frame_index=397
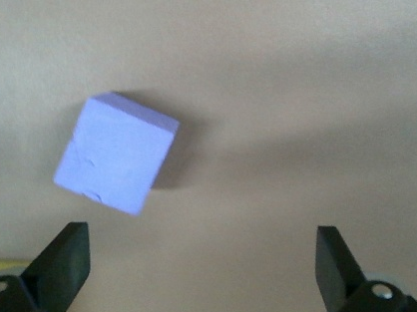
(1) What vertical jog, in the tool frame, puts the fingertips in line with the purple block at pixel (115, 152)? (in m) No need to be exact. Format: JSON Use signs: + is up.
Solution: {"up_m": 0.02}
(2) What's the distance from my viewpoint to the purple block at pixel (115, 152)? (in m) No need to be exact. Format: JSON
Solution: {"result_m": 0.25}
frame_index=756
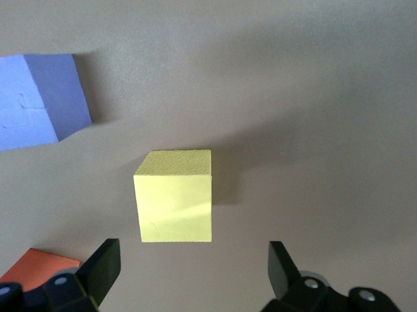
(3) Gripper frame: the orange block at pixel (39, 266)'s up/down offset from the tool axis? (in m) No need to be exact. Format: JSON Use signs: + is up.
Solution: {"up_m": -0.07}
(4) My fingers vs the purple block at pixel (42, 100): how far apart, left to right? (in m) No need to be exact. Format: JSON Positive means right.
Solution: {"right_m": -0.11}
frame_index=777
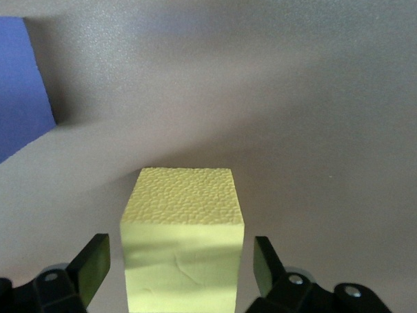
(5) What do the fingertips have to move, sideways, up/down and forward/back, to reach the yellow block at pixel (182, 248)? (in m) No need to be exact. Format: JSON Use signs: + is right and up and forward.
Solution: {"right_m": 0.00, "up_m": 0.02, "forward_m": -0.03}
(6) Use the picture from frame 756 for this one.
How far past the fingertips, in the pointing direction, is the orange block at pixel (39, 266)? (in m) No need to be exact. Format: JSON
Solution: {"result_m": 0.11}
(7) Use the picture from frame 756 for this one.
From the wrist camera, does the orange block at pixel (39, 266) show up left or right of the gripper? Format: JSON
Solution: {"result": "left"}
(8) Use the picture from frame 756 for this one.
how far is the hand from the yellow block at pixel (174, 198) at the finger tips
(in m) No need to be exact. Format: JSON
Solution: {"result_m": 0.05}
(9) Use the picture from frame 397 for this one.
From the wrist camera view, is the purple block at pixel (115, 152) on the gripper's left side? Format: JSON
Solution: {"result": true}
